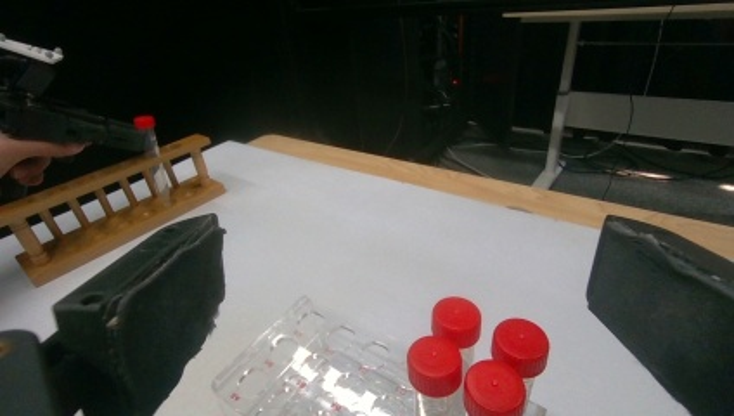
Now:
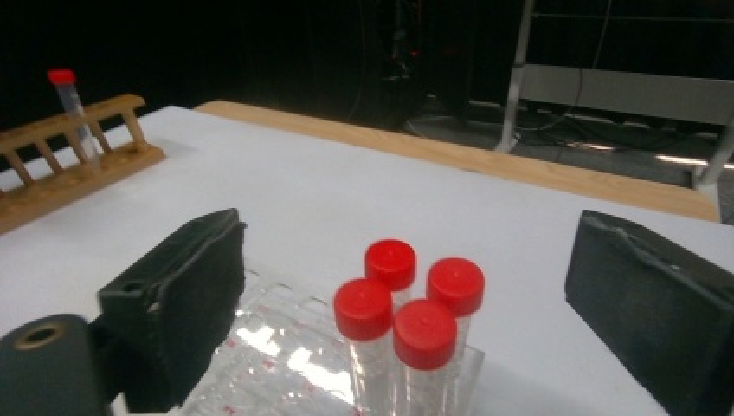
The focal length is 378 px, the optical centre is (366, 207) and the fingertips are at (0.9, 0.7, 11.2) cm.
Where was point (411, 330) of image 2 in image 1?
[482, 391]
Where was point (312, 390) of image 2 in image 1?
out of view
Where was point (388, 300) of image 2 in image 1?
[458, 359]
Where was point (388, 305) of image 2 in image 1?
[459, 364]
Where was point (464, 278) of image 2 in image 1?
[530, 340]
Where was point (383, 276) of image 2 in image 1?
[451, 334]
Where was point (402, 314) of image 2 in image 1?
[472, 374]
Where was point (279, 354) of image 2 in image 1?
[345, 397]
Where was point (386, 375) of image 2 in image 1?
out of view
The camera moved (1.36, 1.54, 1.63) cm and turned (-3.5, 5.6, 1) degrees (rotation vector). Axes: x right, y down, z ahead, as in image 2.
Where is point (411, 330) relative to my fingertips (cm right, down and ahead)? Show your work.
Match in image 1: (482, 391)
Lens distortion: small
With the camera's turn undone = (482, 391) rotated by (3.5, -5.6, -1) degrees = (443, 358)
Shift in x = 443 - 411 = 32 px
Pixels from centre = 443 - 366 = 77 px
Depth = (focal length * move right - pixels from centre * move ahead) / shift = (378 * 1.36 - 77 * 1.63) / 32 = (514.08 - 125.51) / 32 = 388.57 / 32 = 12.1 cm
Right of the camera = (x - centre x) * depth / focal length = (411 - 366) * 12.1 / 378 = 1.4 cm
Down from the camera = (y - centre y) * depth / focal length = (330 - 207) * 12.1 / 378 = 3.9 cm
Offset = (right, down, depth) - fingertips = (1.4, 3.9, 12.1) - (0.9, 0.7, 11.2) = (0.5, 3.2, 0.9) cm
Is that point where the fingertips would close? no
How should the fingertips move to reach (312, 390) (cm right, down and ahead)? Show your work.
Match in image 1: out of view, so can't triangulate
Depth ~ 16.3 cm
Right of the camera = (x - centre x) * depth / focal length = (312 - 366) * 16.3 / 378 = -2.3 cm
Down from the camera = (y - centre y) * depth / focal length = (390 - 207) * 16.3 / 378 = 7.9 cm
Offset = (right, down, depth) - fingertips = (-2.3, 7.9, 16.3) - (0.9, 0.7, 11.2) = (-3.2, 7.2, 5.1) cm
Is that point where the fingertips would close? no
